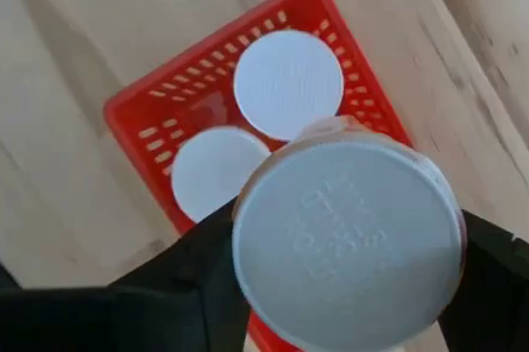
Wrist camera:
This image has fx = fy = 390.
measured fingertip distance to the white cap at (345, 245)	34 mm
